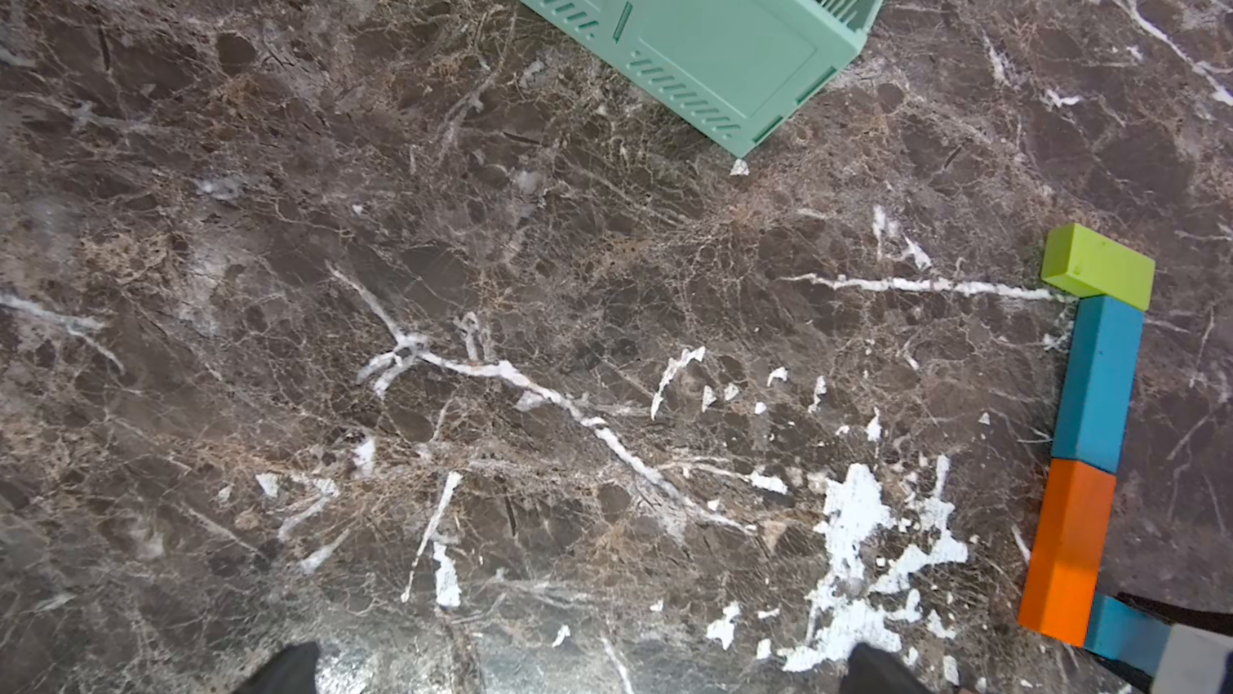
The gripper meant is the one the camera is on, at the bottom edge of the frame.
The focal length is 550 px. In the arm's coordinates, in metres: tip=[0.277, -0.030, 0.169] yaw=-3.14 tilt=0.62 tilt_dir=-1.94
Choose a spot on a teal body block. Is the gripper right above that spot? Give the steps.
Teal body block: pixel (1120, 629)
Going straight down, the gripper lands at: (494, 525)
Offset right in the image ≈ 0.323 m
Offset up in the image ≈ -0.060 m
Image right, in the arm's axes = (cos(yaw), sin(yaw)) = (cos(-3.14), sin(-3.14)) = (-1.000, -0.002)
Image up, in the arm's axes = (-sin(yaw), cos(yaw)) = (0.002, -1.000)
Move = offset right × image right + offset up × image up = 0.323 × (-1.000, -0.002) + (-0.060) × (0.002, -1.000) = (-0.323, 0.059) m
Target = tip + move = (0.277, -0.030) + (-0.323, 0.059) = (-0.046, 0.029) m
Distance to move = √((-0.323)² + 0.059²) = 0.328 m
Lined up (within 0.02 m)? 0.328 ≥ 0.02, so no
